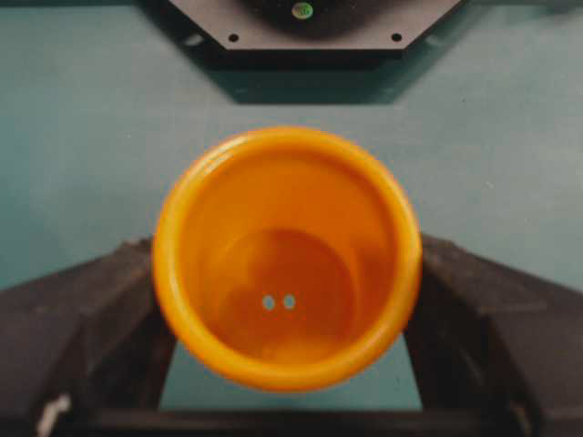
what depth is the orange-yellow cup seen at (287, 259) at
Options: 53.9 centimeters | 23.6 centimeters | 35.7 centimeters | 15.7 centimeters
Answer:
15.7 centimeters
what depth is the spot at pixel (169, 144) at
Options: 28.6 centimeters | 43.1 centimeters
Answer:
28.6 centimeters
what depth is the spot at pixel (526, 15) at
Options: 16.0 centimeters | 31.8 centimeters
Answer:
31.8 centimeters
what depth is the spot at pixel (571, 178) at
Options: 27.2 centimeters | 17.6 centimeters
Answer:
27.2 centimeters
